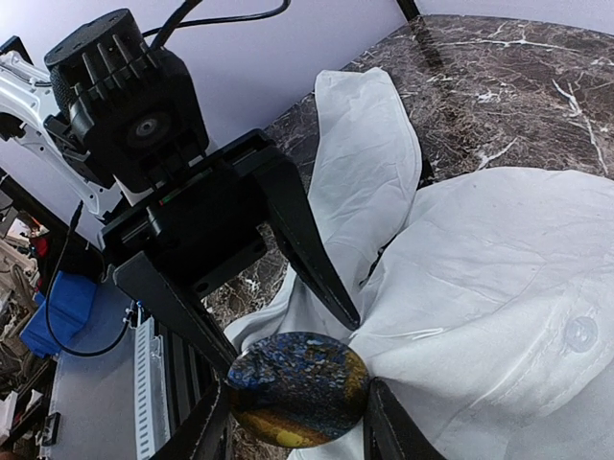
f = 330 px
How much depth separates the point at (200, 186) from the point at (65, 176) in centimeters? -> 25.1 centimetres
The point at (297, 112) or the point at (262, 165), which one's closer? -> the point at (262, 165)
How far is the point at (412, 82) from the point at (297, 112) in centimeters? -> 25.0 centimetres
